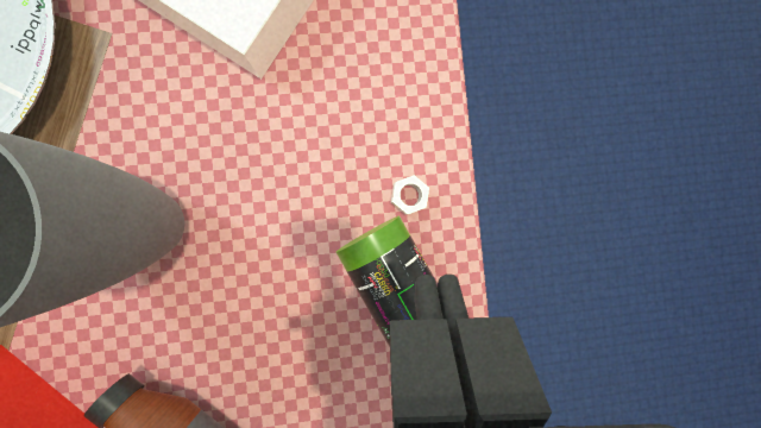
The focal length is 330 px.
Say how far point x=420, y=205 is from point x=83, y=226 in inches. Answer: 7.4 inches
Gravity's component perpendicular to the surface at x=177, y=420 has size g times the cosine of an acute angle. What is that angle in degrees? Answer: 68°
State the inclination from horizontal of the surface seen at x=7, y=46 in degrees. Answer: 0°
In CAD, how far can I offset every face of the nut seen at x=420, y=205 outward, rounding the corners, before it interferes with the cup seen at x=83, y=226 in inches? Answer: 5.9 inches
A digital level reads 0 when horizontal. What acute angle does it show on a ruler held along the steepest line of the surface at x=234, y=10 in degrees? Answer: 0°
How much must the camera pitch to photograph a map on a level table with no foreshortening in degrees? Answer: 4°
